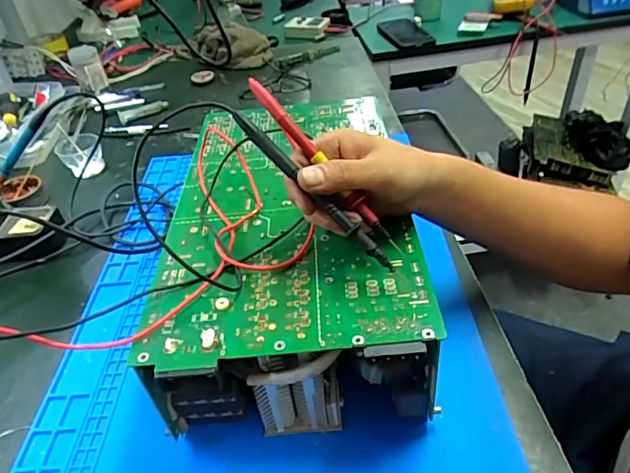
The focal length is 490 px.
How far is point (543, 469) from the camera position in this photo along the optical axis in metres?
0.359

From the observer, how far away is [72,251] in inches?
24.00

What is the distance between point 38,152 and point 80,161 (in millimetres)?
99

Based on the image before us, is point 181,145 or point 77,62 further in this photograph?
point 77,62

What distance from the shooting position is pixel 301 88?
97.4cm

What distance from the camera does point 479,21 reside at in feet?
3.666

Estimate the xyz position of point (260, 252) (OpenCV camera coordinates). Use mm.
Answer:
(-44, 13, 395)

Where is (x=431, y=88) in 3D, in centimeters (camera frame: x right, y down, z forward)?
(50.3, -63.5, 211.2)

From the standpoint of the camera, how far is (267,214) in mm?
440

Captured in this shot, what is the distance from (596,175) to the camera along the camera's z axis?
1.312 metres

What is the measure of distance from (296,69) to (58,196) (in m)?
0.509

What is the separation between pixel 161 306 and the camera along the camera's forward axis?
362 millimetres

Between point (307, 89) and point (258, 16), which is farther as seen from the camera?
point (258, 16)

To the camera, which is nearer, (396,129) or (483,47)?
(396,129)

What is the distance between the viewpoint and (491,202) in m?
0.425

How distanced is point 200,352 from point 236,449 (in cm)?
11.4

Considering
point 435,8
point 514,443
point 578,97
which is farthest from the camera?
point 578,97

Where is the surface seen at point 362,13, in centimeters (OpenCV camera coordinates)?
(11.5, -53.9, 118.9)

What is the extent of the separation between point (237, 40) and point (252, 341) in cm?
88.9

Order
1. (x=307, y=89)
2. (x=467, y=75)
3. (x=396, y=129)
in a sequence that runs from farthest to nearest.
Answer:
(x=467, y=75)
(x=307, y=89)
(x=396, y=129)

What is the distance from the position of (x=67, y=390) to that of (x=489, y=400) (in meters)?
0.375

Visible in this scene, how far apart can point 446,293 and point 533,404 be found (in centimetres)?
13.5

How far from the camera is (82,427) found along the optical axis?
0.423 m
